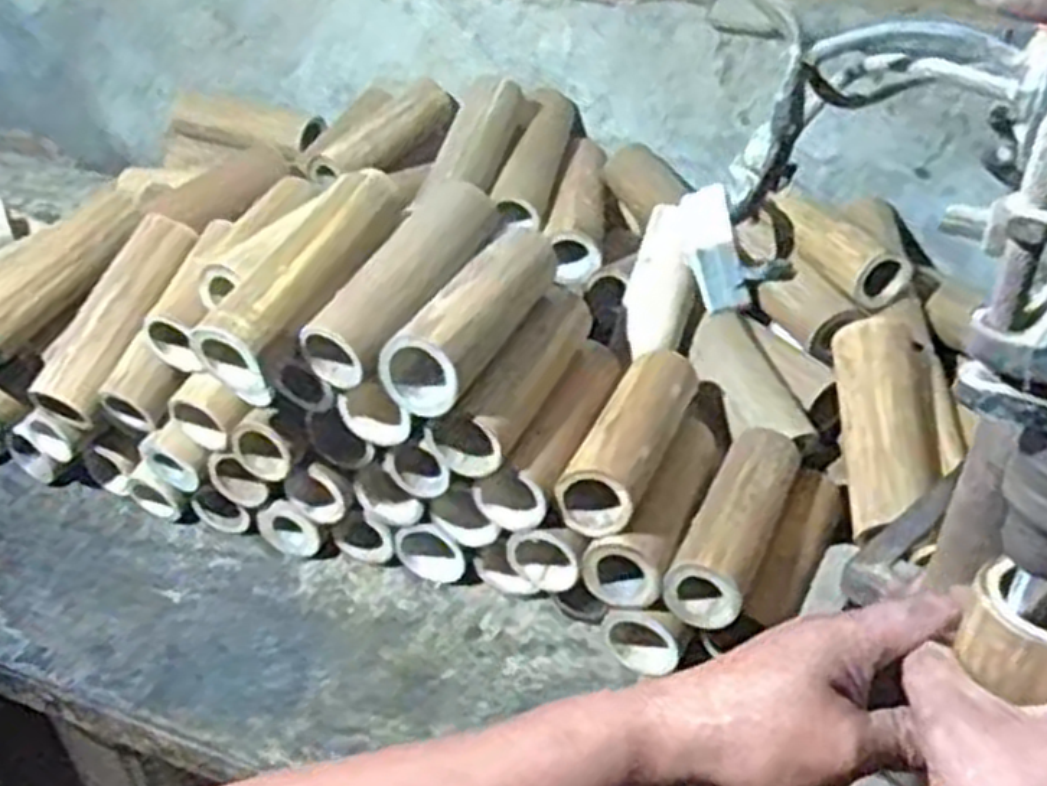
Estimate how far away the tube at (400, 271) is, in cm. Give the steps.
Opposite edges: (478, 188), (315, 374)
Physical size: about 16.8 cm
Apparent size = sqrt((478 - 315)^2 + (374 - 188)^2) = 247 px
Focal length: about 1080 px
Distance = focal length * physical size / apparent size = 1080 * 16.8 / 247 = 73.5 cm
